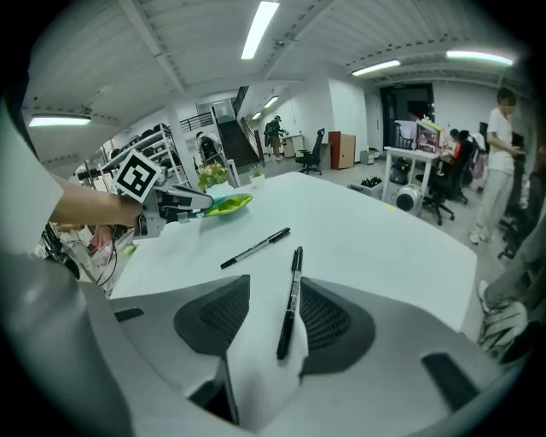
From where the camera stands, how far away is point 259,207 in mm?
373

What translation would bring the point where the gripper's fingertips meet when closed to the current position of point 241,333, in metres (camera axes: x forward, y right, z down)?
(0.008, -0.032, 0.078)

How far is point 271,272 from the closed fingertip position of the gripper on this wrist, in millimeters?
81

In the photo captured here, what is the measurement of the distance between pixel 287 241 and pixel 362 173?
129.41 inches

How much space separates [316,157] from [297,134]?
1.791 m

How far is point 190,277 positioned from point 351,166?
397.8 cm

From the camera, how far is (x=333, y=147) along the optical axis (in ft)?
9.632

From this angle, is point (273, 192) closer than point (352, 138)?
Yes

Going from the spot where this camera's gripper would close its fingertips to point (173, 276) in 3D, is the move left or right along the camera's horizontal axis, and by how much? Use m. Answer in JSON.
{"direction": "left", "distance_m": 0.189}

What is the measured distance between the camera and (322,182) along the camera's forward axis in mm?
450

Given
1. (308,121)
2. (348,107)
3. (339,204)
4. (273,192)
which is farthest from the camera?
(308,121)

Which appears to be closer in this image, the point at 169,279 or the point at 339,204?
the point at 169,279

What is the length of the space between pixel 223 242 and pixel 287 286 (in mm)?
169

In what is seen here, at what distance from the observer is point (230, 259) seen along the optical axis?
0.209 metres

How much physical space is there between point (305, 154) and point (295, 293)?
3.389 metres

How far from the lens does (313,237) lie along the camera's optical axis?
228mm

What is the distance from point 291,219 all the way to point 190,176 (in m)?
3.552

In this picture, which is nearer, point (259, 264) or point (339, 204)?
point (259, 264)

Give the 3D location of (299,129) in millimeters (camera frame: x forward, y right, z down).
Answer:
(3759, 812, -2900)

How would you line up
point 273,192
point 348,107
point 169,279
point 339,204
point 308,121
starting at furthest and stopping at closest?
point 308,121, point 348,107, point 273,192, point 339,204, point 169,279

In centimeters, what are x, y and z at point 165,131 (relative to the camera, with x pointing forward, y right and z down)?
(200.7, -237.9, -186.0)

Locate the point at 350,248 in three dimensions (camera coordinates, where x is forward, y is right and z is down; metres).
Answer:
(0.187, 0.119, 0.050)

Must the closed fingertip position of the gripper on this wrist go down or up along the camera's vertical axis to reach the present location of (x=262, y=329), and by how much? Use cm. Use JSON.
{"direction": "down", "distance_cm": 7.1}

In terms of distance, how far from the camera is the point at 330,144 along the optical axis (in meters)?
2.951

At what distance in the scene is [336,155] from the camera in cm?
295.2

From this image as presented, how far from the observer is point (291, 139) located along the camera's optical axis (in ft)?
13.474

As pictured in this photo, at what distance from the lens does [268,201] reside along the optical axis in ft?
1.313
